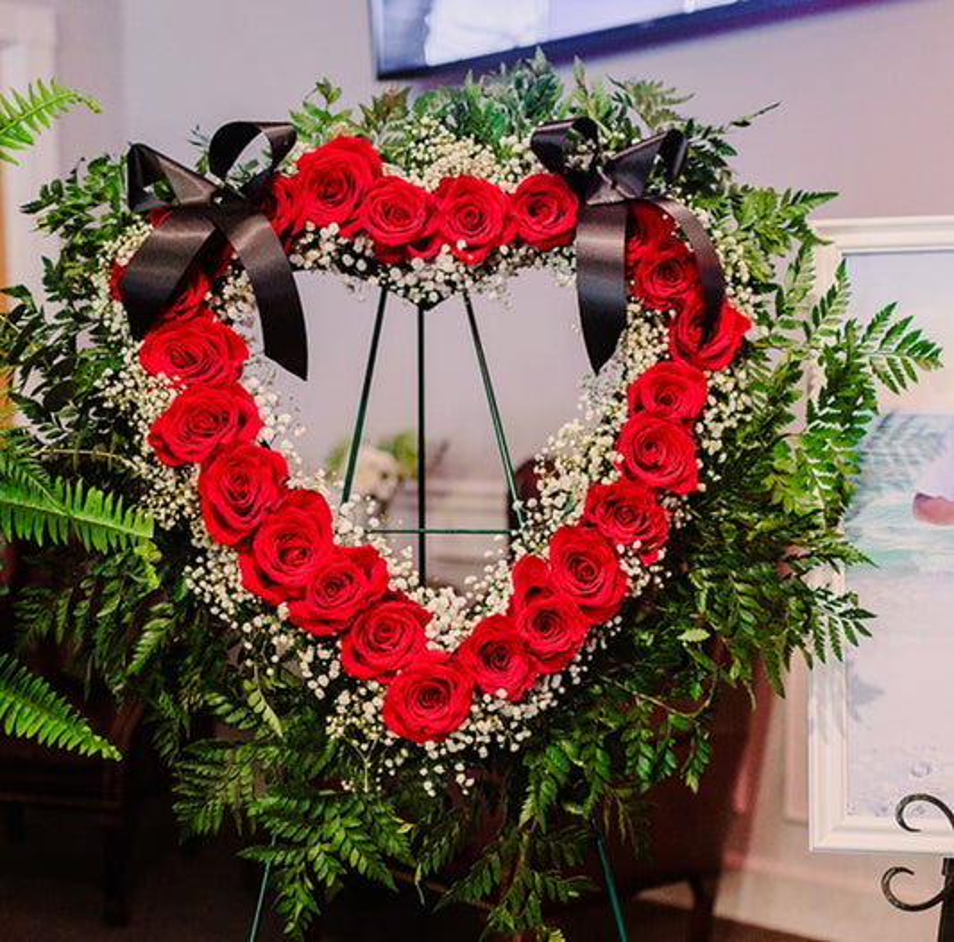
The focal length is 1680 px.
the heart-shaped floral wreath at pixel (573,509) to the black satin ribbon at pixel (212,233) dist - 0.4m
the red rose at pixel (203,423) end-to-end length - 0.1m
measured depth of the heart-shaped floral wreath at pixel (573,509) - 1.4m
